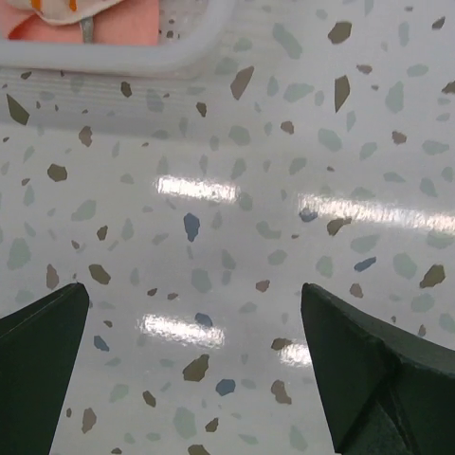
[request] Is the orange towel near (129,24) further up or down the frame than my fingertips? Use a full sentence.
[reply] The orange towel near (129,24) is further up in the frame.
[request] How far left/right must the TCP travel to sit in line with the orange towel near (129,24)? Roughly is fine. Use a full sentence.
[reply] For the fingers to line up with the orange towel near (129,24), the hand should shift 6 centimeters left.
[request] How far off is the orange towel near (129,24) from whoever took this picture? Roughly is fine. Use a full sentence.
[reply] The orange towel near (129,24) sits 29 centimeters from the camera.
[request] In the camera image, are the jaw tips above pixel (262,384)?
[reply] Yes.
